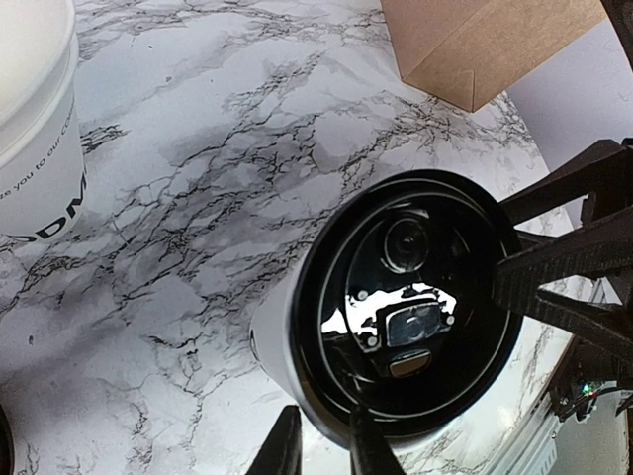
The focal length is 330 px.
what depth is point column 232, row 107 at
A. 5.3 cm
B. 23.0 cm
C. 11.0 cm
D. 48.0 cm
B.
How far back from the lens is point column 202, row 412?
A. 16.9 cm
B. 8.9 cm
A.
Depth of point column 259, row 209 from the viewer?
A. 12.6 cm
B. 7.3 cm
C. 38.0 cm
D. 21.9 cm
D.
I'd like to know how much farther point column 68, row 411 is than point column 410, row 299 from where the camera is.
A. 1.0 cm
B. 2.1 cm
B.
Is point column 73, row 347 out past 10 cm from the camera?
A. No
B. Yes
B.
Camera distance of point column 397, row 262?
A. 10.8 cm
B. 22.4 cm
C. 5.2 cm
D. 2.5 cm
A.
